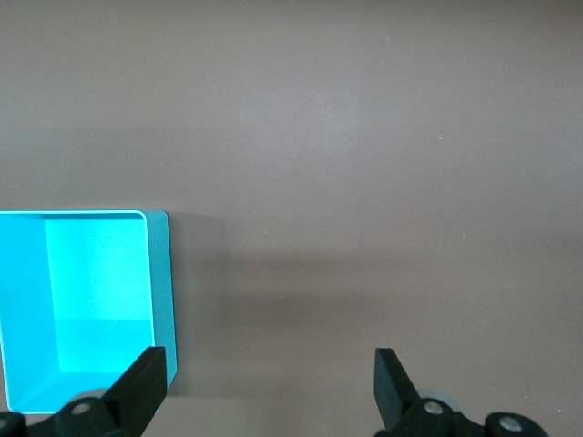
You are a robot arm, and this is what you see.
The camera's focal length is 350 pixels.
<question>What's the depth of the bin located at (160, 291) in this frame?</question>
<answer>56.5 cm</answer>
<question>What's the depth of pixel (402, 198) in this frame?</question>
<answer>58.4 cm</answer>
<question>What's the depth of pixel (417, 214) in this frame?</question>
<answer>58.7 cm</answer>
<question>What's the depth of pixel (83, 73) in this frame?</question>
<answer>57.2 cm</answer>
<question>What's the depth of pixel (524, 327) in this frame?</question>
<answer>61.0 cm</answer>
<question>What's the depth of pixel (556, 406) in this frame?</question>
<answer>63.1 cm</answer>
